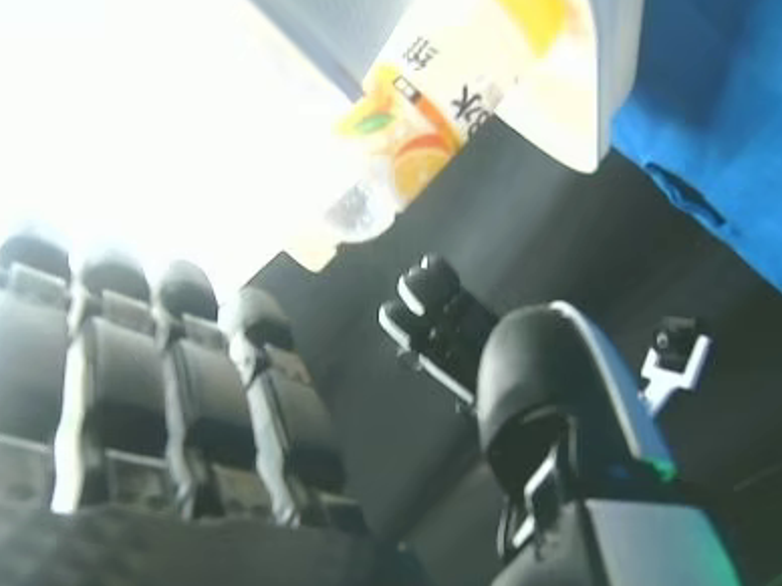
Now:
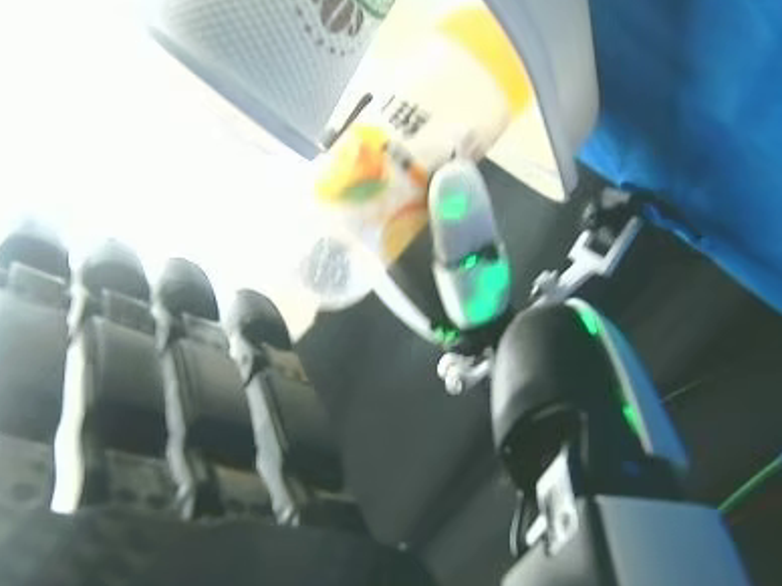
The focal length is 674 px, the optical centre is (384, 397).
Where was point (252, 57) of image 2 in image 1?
out of view
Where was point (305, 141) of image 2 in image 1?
[352, 82]
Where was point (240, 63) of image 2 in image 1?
out of view
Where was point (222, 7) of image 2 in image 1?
out of view
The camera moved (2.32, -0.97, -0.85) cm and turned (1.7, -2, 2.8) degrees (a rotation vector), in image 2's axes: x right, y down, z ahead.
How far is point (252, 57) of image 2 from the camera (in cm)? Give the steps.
Same point in image 1: out of view, so can't triangulate
Depth by eye ≈ 24.3 cm
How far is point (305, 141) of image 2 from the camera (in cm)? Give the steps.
Same point in image 1: (352, 82)
Lens distortion: small
With the camera's turn undone = (352, 82) rotated by (-1.7, 2, -2.8) degrees = (361, 108)
Shift in x = 361 − 305 = 56 px
Pixels from centre = 361 − 384 = -23 px
Depth = (focal length × move right − pixels from centre × move ahead) ÷ shift = (674 × 2.32 − (-23) × (-0.85)) ÷ 56 = (1563.68 − 19.55) ÷ 56 = 1544.13 ÷ 56 = 27.6 cm
